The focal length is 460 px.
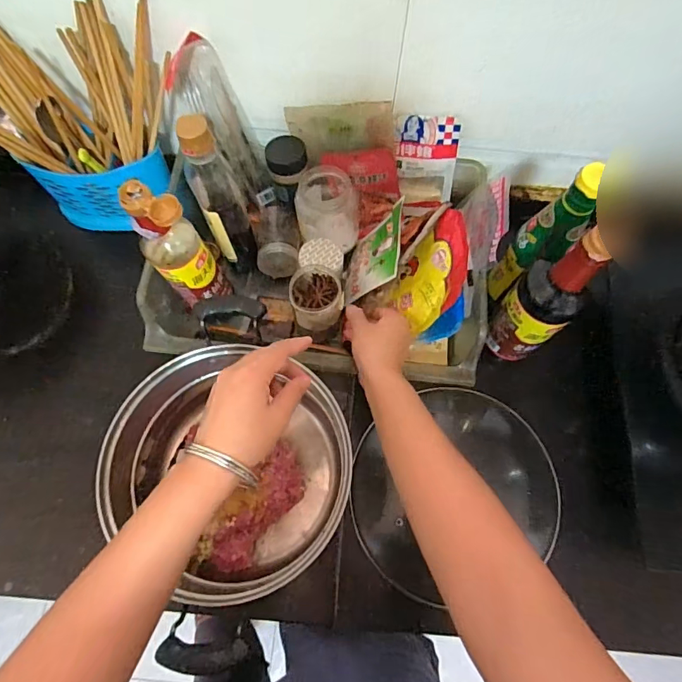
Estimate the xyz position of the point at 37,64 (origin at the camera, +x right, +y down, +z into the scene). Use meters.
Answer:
(-0.360, -0.328, 0.554)

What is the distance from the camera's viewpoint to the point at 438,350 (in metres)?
0.64

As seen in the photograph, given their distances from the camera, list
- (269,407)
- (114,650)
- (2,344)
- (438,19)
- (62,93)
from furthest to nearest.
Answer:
(2,344) > (62,93) > (438,19) > (269,407) > (114,650)

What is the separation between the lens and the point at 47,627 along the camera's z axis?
28.3 centimetres

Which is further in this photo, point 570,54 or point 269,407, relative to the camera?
point 570,54

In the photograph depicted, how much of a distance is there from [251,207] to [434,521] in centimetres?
51.6

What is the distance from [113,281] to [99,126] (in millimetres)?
256

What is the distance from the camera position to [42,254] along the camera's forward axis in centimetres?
69.5

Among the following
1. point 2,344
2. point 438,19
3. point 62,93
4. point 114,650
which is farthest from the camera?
point 2,344

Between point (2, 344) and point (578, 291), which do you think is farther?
point (2, 344)

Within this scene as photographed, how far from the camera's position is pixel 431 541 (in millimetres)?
377

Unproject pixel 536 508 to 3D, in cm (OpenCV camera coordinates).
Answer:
(25.6, 21.9, 59.9)

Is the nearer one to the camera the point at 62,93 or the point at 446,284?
the point at 446,284

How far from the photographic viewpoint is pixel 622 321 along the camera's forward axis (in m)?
0.55

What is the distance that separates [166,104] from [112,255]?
0.28 meters

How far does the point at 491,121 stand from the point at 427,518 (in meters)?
0.51

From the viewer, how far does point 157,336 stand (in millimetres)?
596

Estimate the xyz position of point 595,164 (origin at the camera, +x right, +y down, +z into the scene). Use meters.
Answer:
(0.250, -0.173, 0.450)

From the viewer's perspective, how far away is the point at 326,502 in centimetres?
57.0

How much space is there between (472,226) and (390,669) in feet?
1.72

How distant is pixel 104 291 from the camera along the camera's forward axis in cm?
76.7

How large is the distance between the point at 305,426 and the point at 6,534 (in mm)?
408

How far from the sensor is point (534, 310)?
0.50 meters
